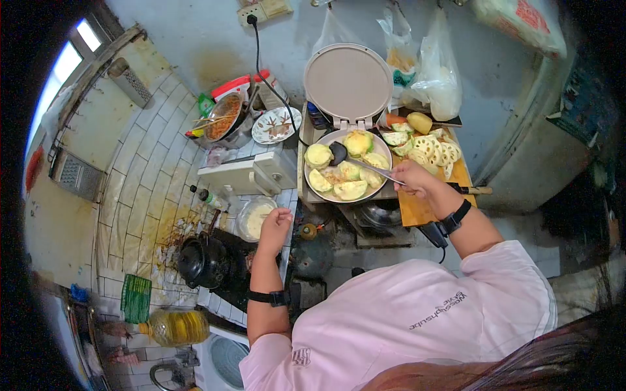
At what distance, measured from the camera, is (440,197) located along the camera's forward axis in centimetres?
38.9

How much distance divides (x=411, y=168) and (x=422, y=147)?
0.200 meters

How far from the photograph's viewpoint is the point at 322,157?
62.5 cm

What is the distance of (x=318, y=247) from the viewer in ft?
3.827

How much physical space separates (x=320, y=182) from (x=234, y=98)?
0.491 metres

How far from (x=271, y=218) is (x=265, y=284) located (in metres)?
0.159

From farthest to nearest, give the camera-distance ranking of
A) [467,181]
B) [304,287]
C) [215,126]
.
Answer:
[304,287]
[215,126]
[467,181]

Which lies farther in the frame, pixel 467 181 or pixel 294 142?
pixel 294 142

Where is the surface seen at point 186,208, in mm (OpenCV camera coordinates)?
(-645, 18, 747)

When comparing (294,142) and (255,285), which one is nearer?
(255,285)

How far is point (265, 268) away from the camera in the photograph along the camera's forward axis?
41.4cm

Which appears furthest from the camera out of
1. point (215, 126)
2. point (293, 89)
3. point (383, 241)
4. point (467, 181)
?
point (383, 241)

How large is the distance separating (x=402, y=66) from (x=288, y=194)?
68.1 cm

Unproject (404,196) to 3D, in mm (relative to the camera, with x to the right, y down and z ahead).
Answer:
(226, -23, 569)

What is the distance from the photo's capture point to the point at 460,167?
0.556 m

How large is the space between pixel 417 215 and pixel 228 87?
0.856 m

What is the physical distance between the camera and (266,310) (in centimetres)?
37.3

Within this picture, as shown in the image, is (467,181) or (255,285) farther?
(467,181)

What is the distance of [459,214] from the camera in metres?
0.366

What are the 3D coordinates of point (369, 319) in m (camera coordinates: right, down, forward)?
(0.060, 0.170, 0.258)

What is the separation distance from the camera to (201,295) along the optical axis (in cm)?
75.0

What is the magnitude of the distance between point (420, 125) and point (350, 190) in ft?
1.067

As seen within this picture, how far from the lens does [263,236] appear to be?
0.444m
